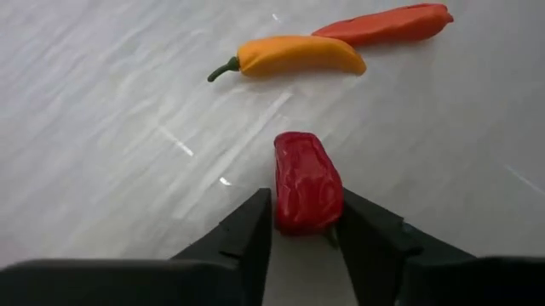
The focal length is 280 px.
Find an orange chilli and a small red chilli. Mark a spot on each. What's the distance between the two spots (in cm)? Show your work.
Orange chilli: at (294, 54), depth ≈ 10.6 cm
Small red chilli: at (306, 171), depth ≈ 8.9 cm
Difference in the image plane ≈ 4.4 cm
Depth difference = 10.6 - 8.9 = 1.7 cm
Distance = sqrt(difference in the image plane^2 + depth difference^2) = sqrt(4.4^2 + 1.7^2) = 4.7 cm
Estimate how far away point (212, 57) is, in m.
0.115
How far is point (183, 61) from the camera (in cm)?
11.4
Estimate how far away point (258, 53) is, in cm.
10.3
